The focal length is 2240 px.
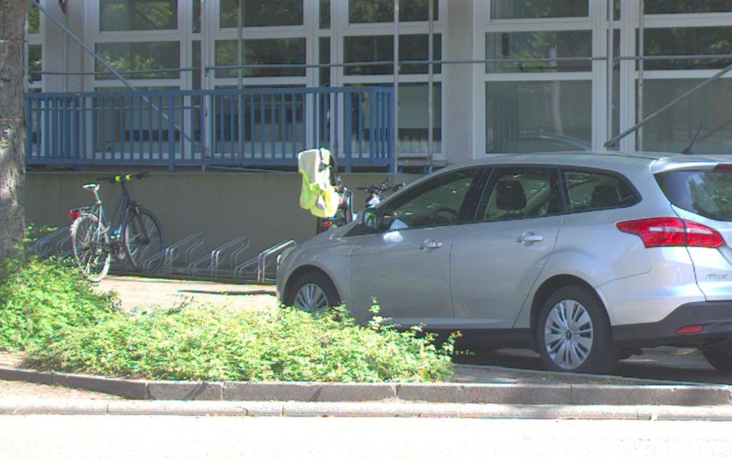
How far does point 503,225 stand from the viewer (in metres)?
14.9

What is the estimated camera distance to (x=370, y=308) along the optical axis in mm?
15848

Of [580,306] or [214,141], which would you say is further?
[214,141]

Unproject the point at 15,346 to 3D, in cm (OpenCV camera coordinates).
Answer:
(-240, 80, 1550)

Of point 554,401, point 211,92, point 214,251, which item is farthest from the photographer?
point 211,92

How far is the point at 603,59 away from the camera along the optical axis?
22902mm

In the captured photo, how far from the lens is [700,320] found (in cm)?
1357

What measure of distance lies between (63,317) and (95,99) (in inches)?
395

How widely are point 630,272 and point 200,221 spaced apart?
37.4 feet

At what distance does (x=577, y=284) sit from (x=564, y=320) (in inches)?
11.8

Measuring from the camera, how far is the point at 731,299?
13683mm

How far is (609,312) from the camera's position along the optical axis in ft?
46.2

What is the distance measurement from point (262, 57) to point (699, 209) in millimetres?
12813

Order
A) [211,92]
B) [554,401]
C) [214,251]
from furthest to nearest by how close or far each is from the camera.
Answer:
1. [211,92]
2. [214,251]
3. [554,401]

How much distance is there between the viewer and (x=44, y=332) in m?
15.7

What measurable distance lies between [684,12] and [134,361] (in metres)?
16.6

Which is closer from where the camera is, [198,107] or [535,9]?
[535,9]

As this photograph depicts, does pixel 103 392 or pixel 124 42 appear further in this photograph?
pixel 124 42

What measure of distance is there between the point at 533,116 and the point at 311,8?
630cm

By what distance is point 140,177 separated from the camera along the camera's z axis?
77.8ft

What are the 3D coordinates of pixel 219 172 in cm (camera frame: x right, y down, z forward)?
(-174, -66, 2672)

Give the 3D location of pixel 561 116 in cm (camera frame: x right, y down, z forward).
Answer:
(215, -123, 2460)

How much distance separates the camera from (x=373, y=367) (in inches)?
520
